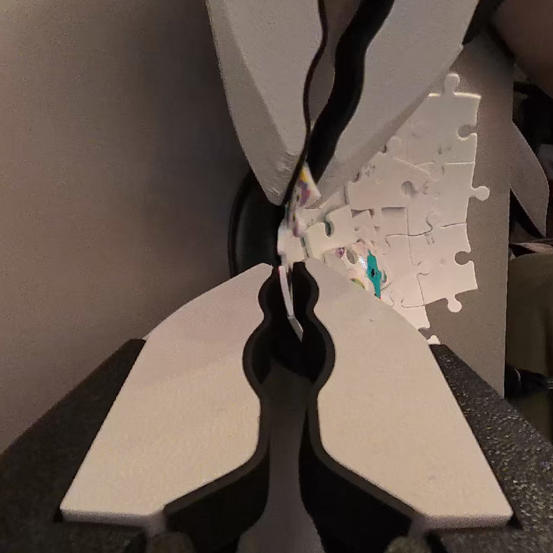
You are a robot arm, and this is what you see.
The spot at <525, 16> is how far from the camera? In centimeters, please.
~29 cm.
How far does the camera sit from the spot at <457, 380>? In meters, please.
~0.08 m.
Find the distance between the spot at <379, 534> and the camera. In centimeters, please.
~7 cm.
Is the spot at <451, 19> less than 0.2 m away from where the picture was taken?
Yes.
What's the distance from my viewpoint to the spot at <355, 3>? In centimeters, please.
~21 cm.
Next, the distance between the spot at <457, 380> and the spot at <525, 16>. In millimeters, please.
~304 mm.
